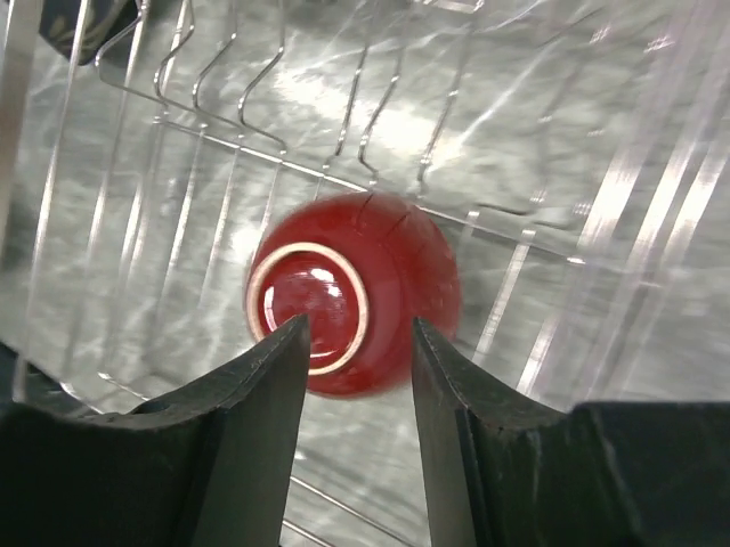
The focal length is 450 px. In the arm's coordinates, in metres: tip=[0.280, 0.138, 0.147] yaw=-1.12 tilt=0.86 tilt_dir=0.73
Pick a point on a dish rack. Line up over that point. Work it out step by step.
Dish rack: at (556, 130)
Going straight down, the gripper lands at: (392, 310)
Offset right in the picture ≈ 0.067 m
Offset up in the picture ≈ 0.091 m
Picture right, in the arm's axes = (cos(yaw), sin(yaw)) = (cos(-1.12), sin(-1.12)) = (0.436, -0.900)
Picture up, in the arm's axes = (-sin(yaw), cos(yaw)) = (0.900, 0.436)
Move = offset right × picture right + offset up × picture up = 0.067 × (0.436, -0.900) + 0.091 × (0.900, 0.436) = (0.111, -0.021) m
New position = tip + move = (0.280, 0.138) + (0.111, -0.021) = (0.391, 0.117) m
Length of the move = √(0.111² + (-0.021)²) = 0.113 m
Lined up already (within 0.02 m)? 0.113 ≥ 0.02, so no
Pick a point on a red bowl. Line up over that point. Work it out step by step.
Red bowl: at (361, 261)
Going straight down, the gripper lands at: (392, 310)
Offset right in the picture ≈ -0.012 m
Offset up in the picture ≈ 0.020 m
Picture right, in the arm's axes = (cos(yaw), sin(yaw)) = (cos(-1.12), sin(-1.12)) = (0.436, -0.900)
Picture up, in the arm's axes = (-sin(yaw), cos(yaw)) = (0.900, 0.436)
Move = offset right × picture right + offset up × picture up = -0.012 × (0.436, -0.900) + 0.020 × (0.900, 0.436) = (0.013, 0.020) m
New position = tip + move = (0.280, 0.138) + (0.013, 0.020) = (0.293, 0.158) m
Length of the move = √(0.013² + 0.020²) = 0.024 m
Lined up already (within 0.02 m)? 0.024 ≥ 0.02, so no
